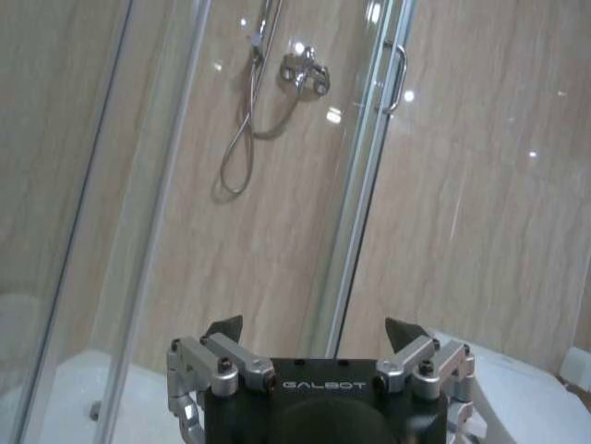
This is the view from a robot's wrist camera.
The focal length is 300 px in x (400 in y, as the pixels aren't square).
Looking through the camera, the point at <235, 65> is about 1.212 meters away.
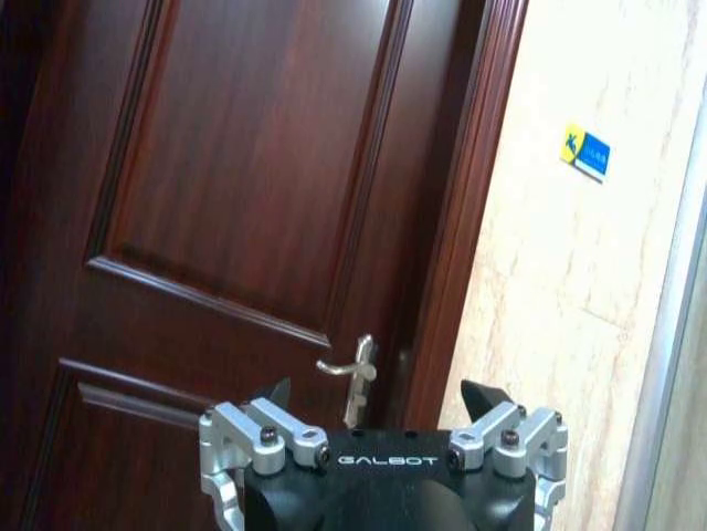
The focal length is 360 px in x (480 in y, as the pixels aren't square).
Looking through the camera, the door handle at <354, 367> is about 0.673 meters away.
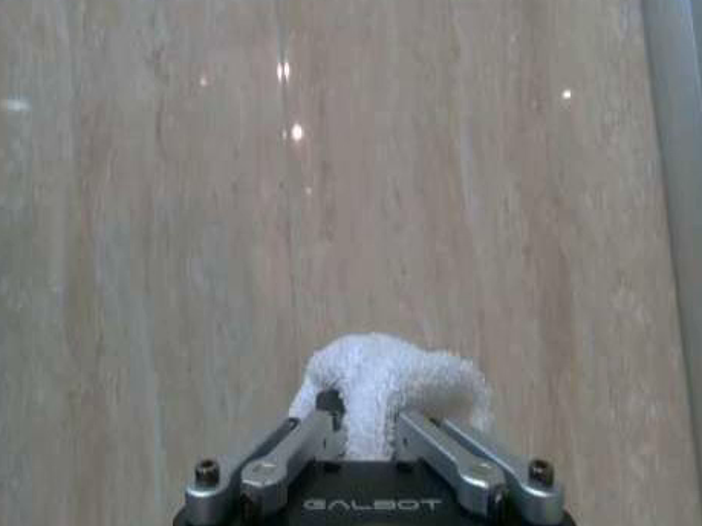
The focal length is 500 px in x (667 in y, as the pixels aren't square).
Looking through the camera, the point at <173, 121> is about 0.323 meters away.
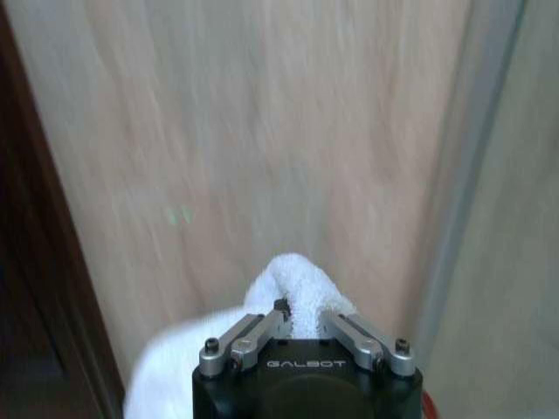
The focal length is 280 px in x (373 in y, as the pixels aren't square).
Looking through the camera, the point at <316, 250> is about 0.502 meters away.
